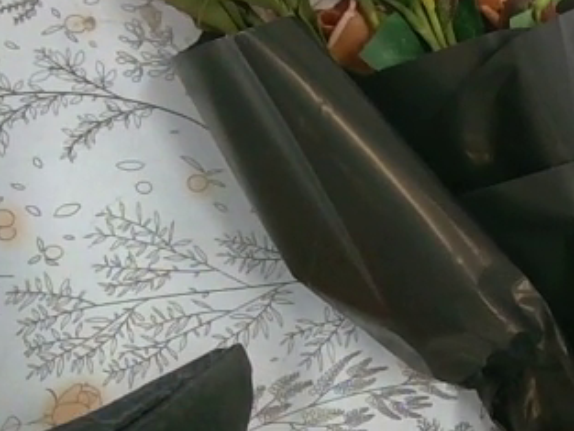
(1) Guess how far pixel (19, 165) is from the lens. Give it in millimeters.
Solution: 368 mm.
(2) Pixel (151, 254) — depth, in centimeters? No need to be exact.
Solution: Estimated at 36 cm.
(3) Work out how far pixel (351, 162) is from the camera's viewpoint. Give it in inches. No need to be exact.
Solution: Maybe 10 in.
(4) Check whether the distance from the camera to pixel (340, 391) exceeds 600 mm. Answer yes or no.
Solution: No
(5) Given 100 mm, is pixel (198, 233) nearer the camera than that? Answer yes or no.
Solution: No
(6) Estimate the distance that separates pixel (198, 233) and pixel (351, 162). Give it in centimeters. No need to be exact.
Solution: Roughly 12 cm.
